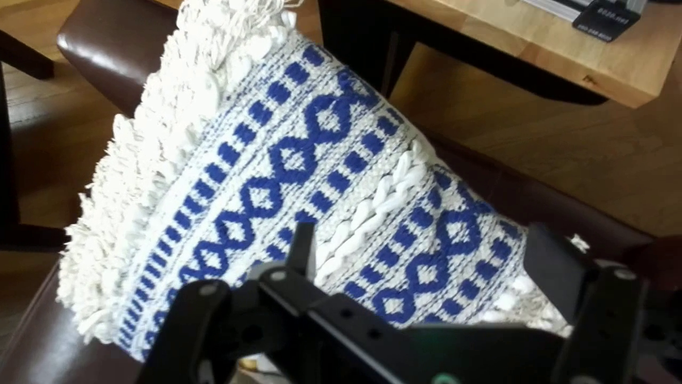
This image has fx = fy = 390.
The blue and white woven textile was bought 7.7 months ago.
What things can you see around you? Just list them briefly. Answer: Patterned fringed textile, brown seat, wooden tabletop, wooden floor, black gripper
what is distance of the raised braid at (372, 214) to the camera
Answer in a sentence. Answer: From the lens, the raised braid at (372, 214) is about 32.0cm away.
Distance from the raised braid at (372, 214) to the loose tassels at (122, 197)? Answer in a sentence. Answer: Measured in 3D, the distance from the loose tassels at (122, 197) to the raised braid at (372, 214) is 24.3cm.
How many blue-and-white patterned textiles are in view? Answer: Just one
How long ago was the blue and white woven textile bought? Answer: It was bought 7.7 months ago.
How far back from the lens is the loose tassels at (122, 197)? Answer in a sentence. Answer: The camera sees the loose tassels at (122, 197) at a depth of 37.6cm.
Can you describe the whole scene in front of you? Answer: A blue and white woven textile with thick cream fringe lies on a dark brown, leathery-looking seat. The corner of a light wooden tabletop is above it, with a wooden floor underneath. My black gripper is in the foreground, reaching over the textile.
